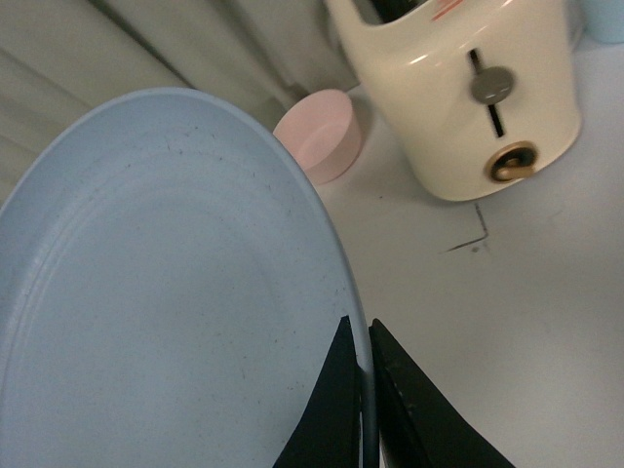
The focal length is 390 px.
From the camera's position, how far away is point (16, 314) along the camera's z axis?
188mm

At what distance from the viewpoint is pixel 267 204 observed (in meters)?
0.13

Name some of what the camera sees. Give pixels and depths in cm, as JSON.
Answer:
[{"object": "pink bowl", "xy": [321, 132], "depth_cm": 49.4}, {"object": "cream toaster", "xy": [469, 88], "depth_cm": 22.8}, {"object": "plate", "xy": [165, 292], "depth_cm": 15.1}]

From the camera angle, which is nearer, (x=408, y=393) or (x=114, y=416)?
(x=408, y=393)

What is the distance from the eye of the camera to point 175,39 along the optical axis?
1.402 ft

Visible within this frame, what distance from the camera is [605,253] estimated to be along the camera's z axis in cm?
26.5

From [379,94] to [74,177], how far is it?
190 mm

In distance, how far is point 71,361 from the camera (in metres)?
0.17

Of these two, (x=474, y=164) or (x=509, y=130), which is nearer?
(x=509, y=130)

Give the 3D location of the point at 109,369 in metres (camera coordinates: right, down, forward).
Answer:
(-0.083, 0.054, 0.158)

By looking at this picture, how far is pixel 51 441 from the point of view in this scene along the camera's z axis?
0.540 ft

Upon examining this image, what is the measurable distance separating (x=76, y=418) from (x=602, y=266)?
0.32 meters

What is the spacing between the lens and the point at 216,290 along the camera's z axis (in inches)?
5.44

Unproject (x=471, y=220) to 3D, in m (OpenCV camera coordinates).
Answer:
(0.136, -0.015, 0.332)

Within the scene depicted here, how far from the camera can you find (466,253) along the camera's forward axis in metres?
0.32

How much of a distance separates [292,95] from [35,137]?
342 millimetres

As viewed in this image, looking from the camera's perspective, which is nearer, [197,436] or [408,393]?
[408,393]

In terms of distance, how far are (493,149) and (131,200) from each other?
0.24 m
